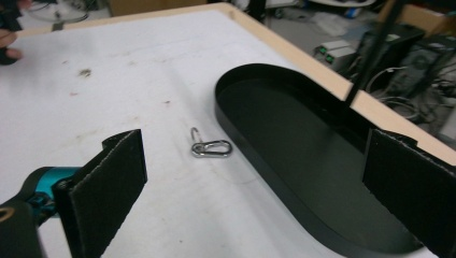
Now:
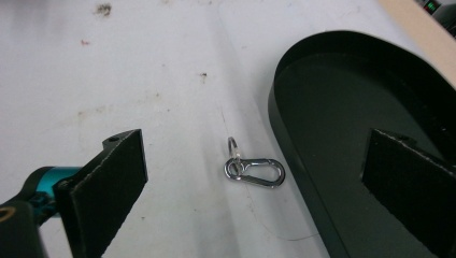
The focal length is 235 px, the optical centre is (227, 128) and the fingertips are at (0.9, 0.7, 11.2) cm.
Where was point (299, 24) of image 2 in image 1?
[226, 66]
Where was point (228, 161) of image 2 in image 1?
[193, 145]
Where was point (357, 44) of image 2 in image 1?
[264, 72]
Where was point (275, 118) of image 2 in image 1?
[221, 118]
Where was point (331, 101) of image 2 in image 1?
[256, 105]
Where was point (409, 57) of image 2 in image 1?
[296, 74]
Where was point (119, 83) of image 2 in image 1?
[106, 114]
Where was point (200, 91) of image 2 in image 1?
[166, 112]
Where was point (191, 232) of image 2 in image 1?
[175, 192]
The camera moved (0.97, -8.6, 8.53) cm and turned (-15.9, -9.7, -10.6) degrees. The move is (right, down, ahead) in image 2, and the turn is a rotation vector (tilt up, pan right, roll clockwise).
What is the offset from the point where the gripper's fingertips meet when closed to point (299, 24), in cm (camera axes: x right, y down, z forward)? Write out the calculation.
In image 1: (226, 66)
Lens distortion: small
With the camera's turn undone = (226, 66) rotated by (15.9, 9.7, 10.6) degrees = (288, -8)
Disparity in y = -8 - 24 = -32 px
Pixels from centre = -8 - 128 = -136 px
Depth = (focal length * move down - pixels from centre * move ahead) / disparity = (235 * (-8.6) - (-136) * 8.53) / (-32) = (-2021 - (-1160.08)) / (-32) = -860.92 / (-32) = 26.9 cm
Right of the camera ~ 8.3 cm
Down from the camera ~ -12.1 cm
Offset = (right, down, depth) - fingertips = (8.3, -12.1, 26.9) - (0.9, 0.7, 11.2) = (7.4, -12.8, 15.7) cm
Between the fingers? no
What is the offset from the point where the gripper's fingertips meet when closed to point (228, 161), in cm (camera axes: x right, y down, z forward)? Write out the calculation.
In image 1: (193, 145)
Lens distortion: small
With the camera's turn undone = (193, 145) rotated by (15.9, 9.7, 10.6) degrees = (236, 76)
Disparity in y = 76 - 161 = -85 px
Pixels from centre = 76 - 128 = -52 px
Depth = (focal length * move down - pixels from centre * move ahead) / disparity = (235 * (-8.6) - (-52) * 8.53) / (-85) = (-2021 - (-443.56)) / (-85) = -1577.44 / (-85) = 18.6 cm
Right of the camera = (x - centre x) * depth / focal length = (228 - 227) * 18.6 / 235 = 0.1 cm
Down from the camera = (y - centre y) * depth / focal length = (161 - 128) * 18.6 / 235 = 2.6 cm
Offset = (right, down, depth) - fingertips = (0.1, 2.6, 18.6) - (0.9, 0.7, 11.2) = (-0.8, 1.9, 7.4) cm
Between the fingers? no
